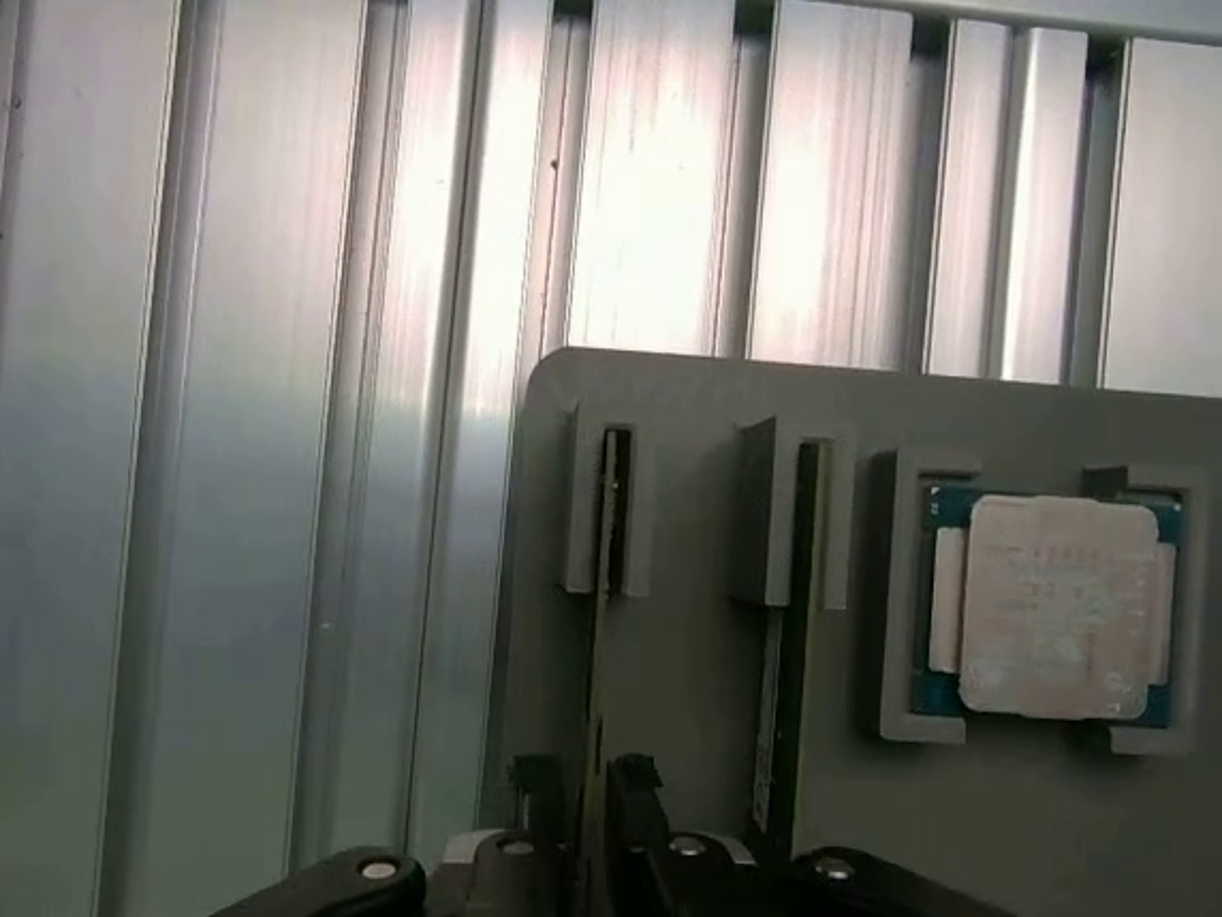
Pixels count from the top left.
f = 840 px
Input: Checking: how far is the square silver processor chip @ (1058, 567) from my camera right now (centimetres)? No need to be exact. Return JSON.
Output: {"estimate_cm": 16}
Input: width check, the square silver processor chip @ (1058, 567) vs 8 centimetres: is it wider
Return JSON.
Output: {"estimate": false}
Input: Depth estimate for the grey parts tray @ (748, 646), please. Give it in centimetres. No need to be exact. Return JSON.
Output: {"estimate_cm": 17}
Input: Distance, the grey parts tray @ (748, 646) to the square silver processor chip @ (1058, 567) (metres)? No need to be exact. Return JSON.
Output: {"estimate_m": 0.06}
